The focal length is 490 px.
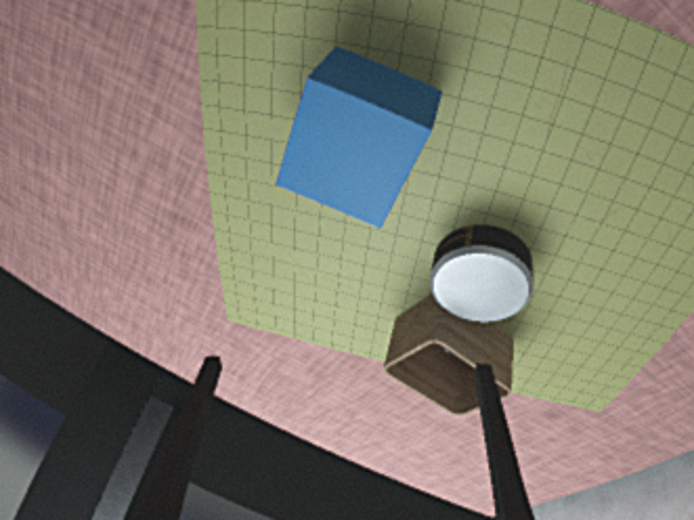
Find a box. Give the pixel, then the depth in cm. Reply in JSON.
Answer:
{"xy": [357, 135], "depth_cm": 28.4}

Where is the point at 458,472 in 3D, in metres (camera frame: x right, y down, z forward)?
(0.174, 0.336, 0.702)

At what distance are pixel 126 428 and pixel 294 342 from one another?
1.868 meters

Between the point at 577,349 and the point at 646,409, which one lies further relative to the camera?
the point at 646,409

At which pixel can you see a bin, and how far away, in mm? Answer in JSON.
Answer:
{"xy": [443, 367], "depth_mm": 491}

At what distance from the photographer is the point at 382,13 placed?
285mm

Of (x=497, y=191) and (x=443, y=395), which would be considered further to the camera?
(x=443, y=395)

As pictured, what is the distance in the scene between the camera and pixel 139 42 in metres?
0.338

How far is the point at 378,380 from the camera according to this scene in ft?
1.865

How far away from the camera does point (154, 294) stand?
567mm

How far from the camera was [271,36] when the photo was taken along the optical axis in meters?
0.313

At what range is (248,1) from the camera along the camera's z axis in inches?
11.73

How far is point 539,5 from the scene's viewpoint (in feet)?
0.828

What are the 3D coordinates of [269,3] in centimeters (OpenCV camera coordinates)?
(-5.4, -17.5, 29.6)

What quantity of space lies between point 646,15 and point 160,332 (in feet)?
2.094

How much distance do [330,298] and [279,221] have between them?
0.101 meters

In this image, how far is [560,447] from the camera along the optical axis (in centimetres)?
58.3

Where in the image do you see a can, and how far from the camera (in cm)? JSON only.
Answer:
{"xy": [483, 273], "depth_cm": 36.5}

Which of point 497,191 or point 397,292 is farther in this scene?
point 397,292

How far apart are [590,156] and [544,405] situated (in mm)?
334
